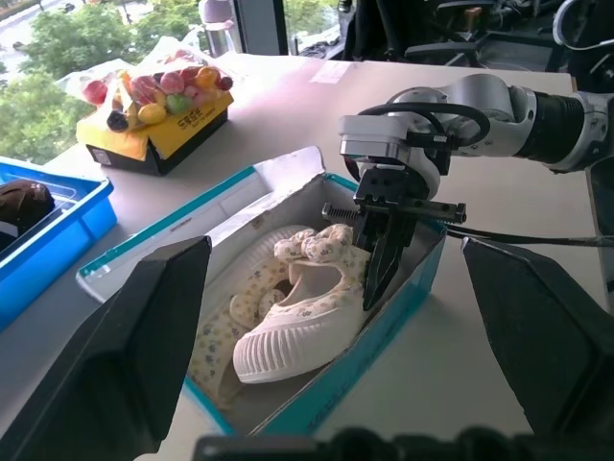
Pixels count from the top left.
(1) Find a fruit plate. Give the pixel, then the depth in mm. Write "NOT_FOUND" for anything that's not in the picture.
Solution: NOT_FOUND
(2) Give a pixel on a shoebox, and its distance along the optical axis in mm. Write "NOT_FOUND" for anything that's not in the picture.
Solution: (384, 327), 269 millimetres
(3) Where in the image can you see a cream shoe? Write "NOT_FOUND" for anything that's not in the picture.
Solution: (307, 318)
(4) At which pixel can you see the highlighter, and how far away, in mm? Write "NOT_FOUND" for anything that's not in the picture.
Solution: NOT_FOUND
